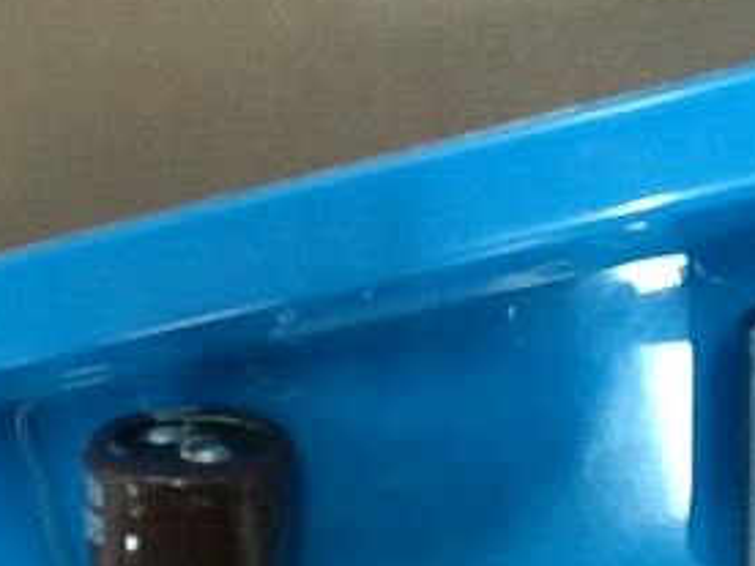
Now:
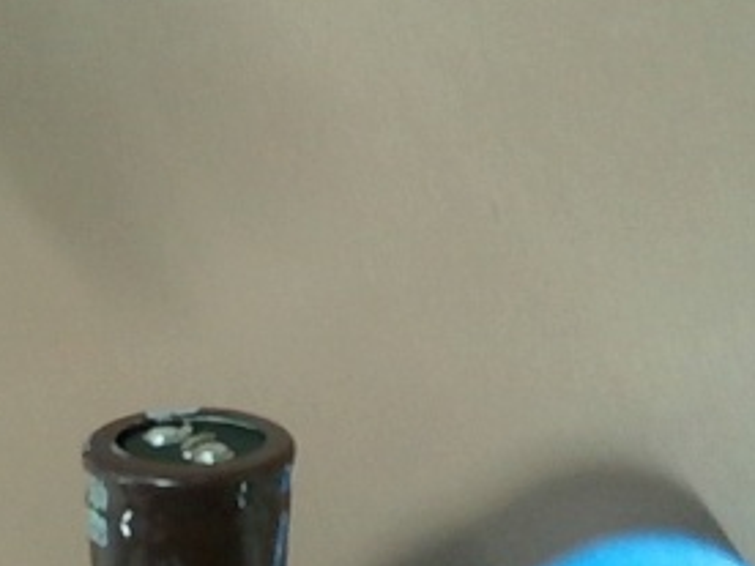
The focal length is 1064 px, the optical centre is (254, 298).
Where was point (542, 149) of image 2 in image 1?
out of view
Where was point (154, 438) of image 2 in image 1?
moved
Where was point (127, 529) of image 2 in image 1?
moved
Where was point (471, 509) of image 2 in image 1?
out of view
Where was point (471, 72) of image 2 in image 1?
out of view
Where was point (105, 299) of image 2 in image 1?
out of view
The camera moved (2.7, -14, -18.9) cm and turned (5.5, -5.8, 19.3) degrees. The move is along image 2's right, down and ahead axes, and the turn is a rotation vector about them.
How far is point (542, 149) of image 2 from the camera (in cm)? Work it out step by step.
Match in image 1: out of view, so can't triangulate
Depth by eye: about 29.5 cm
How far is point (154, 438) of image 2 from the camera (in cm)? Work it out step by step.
Match in image 1: it moved, so can't triangulate
Depth by eye: about 15.9 cm
